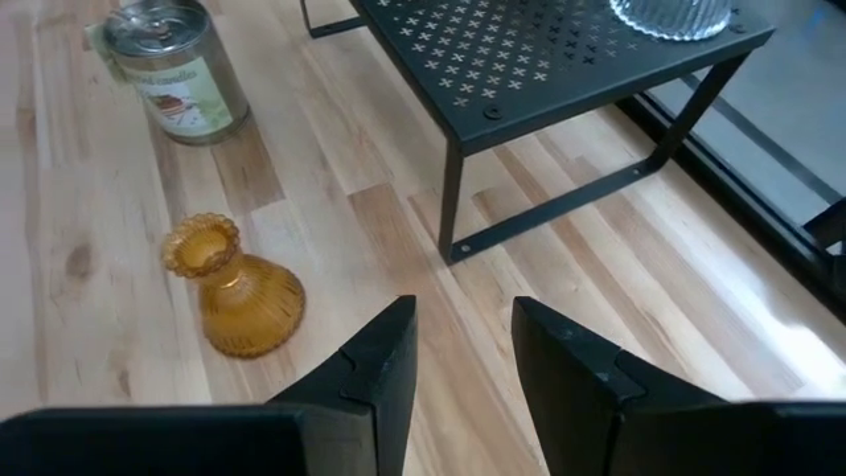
**Question:** Relative to the amber holder at [238, 298], is steering to the right a move away from or toward it?
Options: away from | toward
**Answer:** away from

**Question:** If you push the amber holder at [238, 298] toward the centre of the photo, on which side of it are you, right or left?
Options: left | right
**Answer:** left

